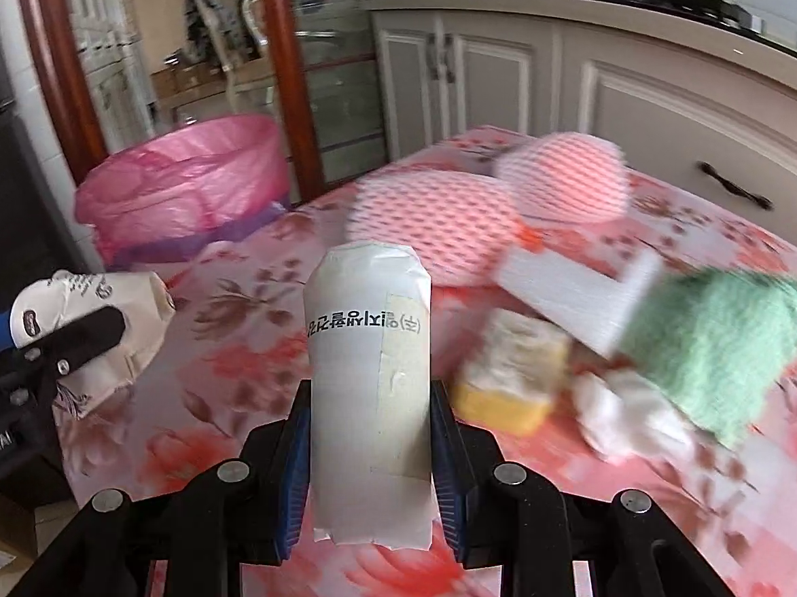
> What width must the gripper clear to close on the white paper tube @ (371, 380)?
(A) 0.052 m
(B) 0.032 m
B
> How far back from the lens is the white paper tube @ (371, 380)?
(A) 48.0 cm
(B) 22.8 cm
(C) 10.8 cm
C
